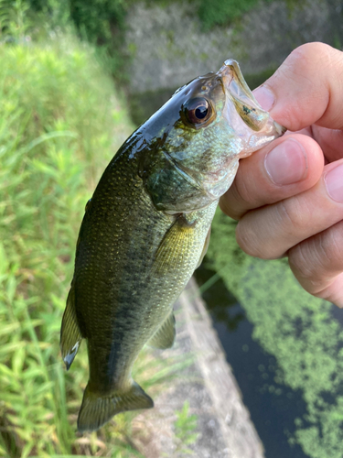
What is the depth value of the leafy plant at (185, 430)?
660mm

